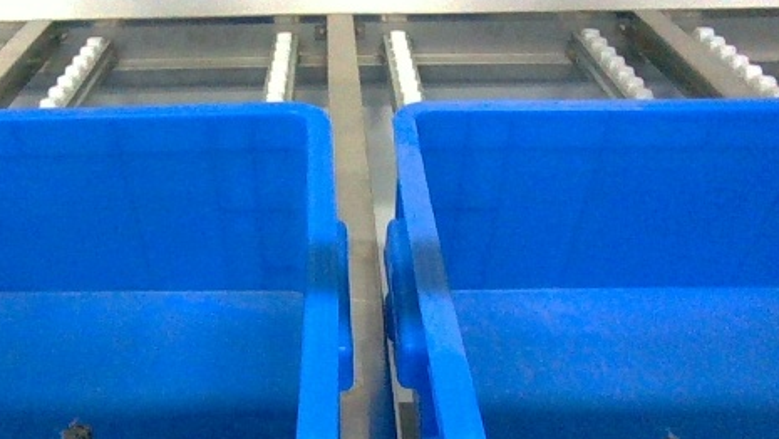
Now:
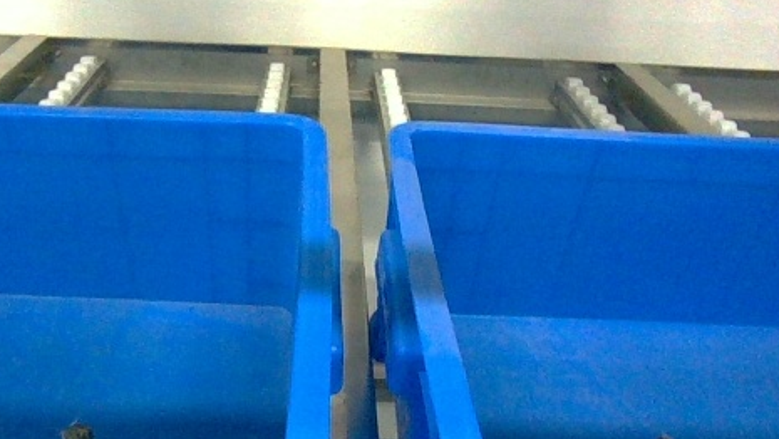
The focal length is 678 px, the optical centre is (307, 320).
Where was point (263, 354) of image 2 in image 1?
[280, 340]
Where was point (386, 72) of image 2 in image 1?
[395, 35]
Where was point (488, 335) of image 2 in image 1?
[502, 310]
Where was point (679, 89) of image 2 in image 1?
[701, 34]
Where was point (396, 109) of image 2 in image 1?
[406, 74]
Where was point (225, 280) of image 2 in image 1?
[239, 268]
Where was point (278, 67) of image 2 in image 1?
[286, 37]
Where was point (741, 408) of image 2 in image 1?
[760, 372]
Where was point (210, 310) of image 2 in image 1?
[226, 298]
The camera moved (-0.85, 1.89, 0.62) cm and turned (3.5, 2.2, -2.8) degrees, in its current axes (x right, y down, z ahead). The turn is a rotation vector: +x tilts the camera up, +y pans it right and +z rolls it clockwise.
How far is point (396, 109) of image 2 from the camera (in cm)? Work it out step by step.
Same point in image 1: (406, 74)
Lens distortion: small
Corrected for the turn = (406, 74) rotated by (-3.5, -2.2, 2.8) degrees = (388, 125)
Disparity in y = 125 − 109 = 16 px
Pixels from centre = 125 − 320 = -195 px
Depth = (focal length × move down − pixels from centre × move ahead) / disparity = (678 × 1.89 − (-195) × 0.62) / 16 = (1281.42 − (-120.9)) / 16 = 1402.32 / 16 = 87.6 cm
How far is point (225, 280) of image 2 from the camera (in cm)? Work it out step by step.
Same point in image 1: (239, 268)
Lens distortion: small
Corrected for the turn = (239, 268) rotated by (-3.5, -2.2, 2.8) degrees = (214, 305)
Disparity in y = 305 − 280 = 25 px
Pixels from centre = 305 − 320 = -15 px
Depth = (focal length × move down − pixels from centre × move ahead) / disparity = (678 × 1.89 − (-15) × 0.62) / 25 = (1281.42 − (-9.3)) / 25 = 1290.72 / 25 = 51.6 cm
